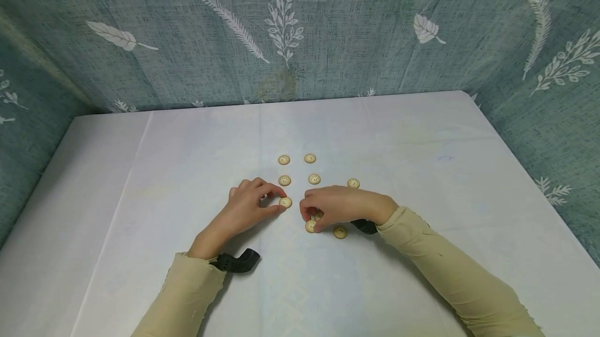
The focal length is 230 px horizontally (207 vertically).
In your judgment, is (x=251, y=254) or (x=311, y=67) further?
(x=311, y=67)

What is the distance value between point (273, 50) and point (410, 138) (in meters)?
0.37

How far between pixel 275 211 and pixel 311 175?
11.0cm

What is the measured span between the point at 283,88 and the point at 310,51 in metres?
0.11

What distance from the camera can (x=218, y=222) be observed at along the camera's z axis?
35.4cm

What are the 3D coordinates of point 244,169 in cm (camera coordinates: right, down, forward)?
(-13.0, 0.2, 47.2)

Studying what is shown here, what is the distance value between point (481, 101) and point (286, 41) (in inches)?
20.52

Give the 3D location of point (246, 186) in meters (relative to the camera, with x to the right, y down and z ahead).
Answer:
(-0.113, 0.037, 0.423)

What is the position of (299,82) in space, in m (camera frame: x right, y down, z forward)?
(-0.020, -0.234, 0.554)

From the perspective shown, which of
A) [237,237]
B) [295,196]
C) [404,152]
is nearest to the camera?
[237,237]

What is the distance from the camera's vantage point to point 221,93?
0.56m

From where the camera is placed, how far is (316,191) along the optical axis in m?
0.39

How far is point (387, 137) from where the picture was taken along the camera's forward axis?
0.53m

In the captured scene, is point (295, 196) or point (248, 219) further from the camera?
point (295, 196)

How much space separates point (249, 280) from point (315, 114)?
0.42 metres

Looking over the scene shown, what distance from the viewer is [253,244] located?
1.290ft

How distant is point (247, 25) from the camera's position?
0.44 m

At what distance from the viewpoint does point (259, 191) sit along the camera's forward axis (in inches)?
15.37

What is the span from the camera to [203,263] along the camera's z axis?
31.3 centimetres

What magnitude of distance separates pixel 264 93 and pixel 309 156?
22.5 centimetres

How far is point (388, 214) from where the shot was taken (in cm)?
31.2

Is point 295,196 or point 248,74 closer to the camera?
point 295,196

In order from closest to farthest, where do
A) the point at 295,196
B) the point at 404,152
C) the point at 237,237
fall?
1. the point at 237,237
2. the point at 295,196
3. the point at 404,152
